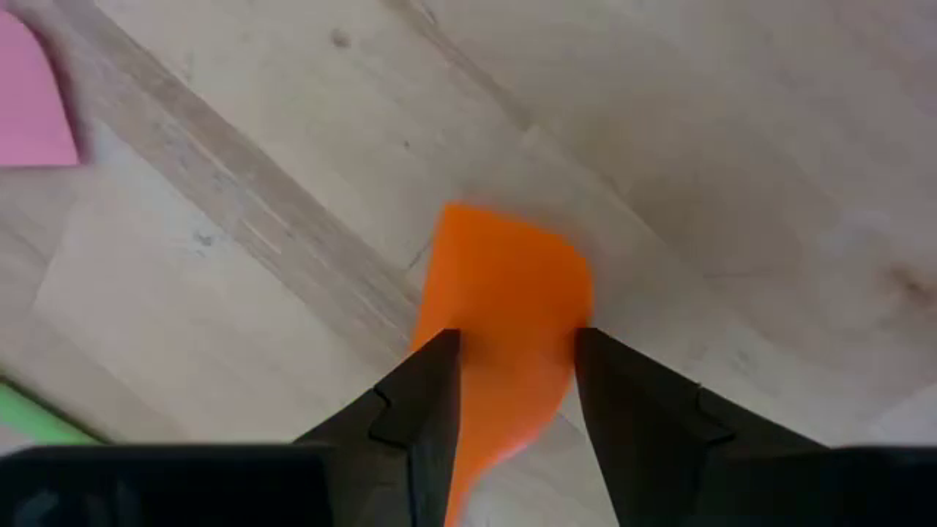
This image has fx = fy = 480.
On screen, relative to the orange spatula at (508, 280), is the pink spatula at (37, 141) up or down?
up
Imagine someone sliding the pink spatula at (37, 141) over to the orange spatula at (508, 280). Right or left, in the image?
right
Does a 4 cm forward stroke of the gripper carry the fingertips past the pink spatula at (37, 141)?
yes
